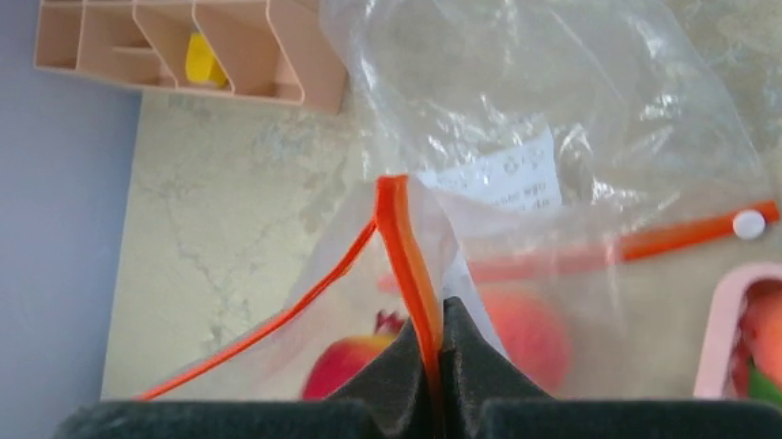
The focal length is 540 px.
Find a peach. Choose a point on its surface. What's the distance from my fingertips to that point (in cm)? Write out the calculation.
Where the fingertips would meet: pixel (440, 307), depth ≈ 15.0 cm
Peach: pixel (531, 328), depth ≈ 35.6 cm
Forward = object depth - fingertip depth = 35.6 - 15.0 = 20.6 cm
Right of the fingertips ≈ 5.9 cm
Down from the fingertips ≈ 3.6 cm
Distance = √(forward² + right² + down²) = √(20.6² + 5.9² + 3.6²) = 21.7 cm
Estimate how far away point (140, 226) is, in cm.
58.5
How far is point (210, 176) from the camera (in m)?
0.527
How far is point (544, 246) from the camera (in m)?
0.356
